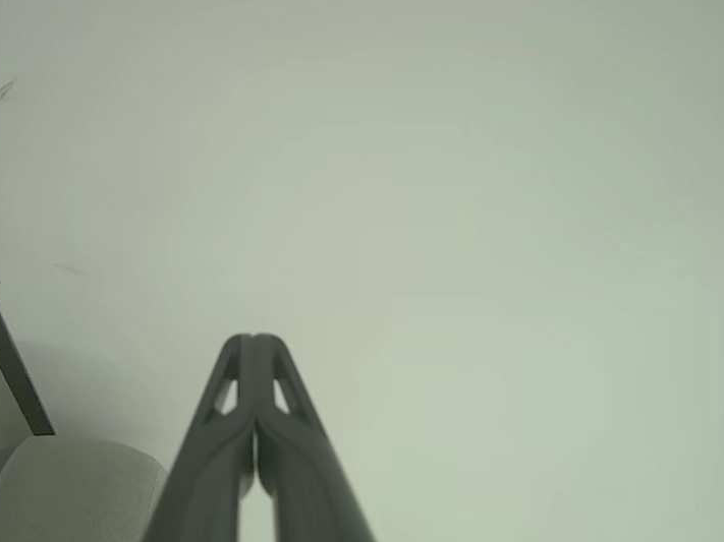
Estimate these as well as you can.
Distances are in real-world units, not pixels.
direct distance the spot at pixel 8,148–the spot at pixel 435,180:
57 centimeters.
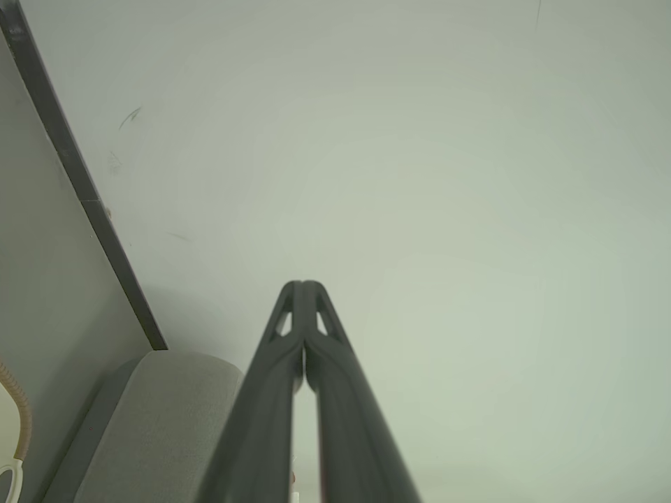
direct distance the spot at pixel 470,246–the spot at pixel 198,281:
65 centimeters.
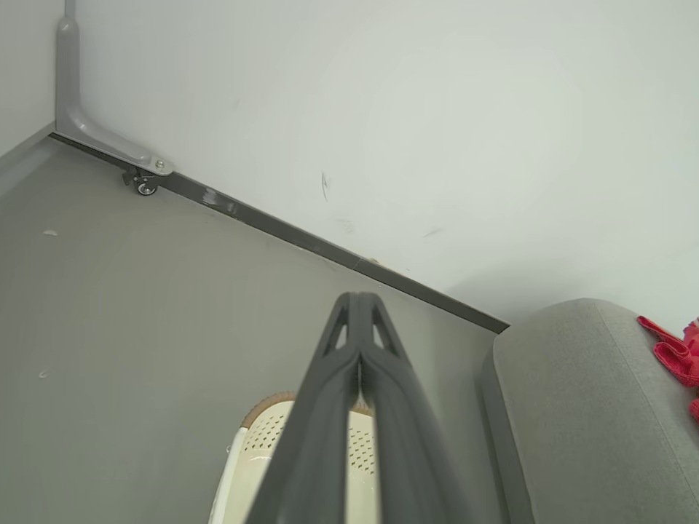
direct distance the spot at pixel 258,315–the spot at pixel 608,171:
76 centimeters.
